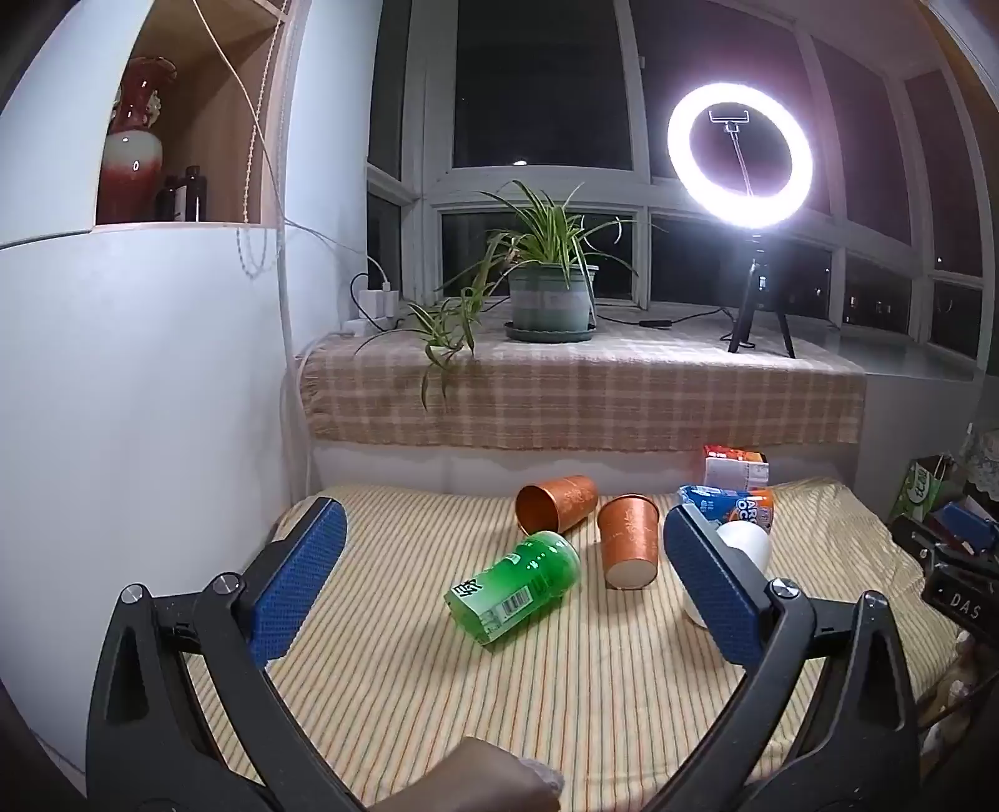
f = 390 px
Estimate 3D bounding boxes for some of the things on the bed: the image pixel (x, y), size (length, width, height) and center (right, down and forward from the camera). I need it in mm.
- green plastic bottle: [544, 565]; [113, 45, 61]; [15, 167, 306] mm

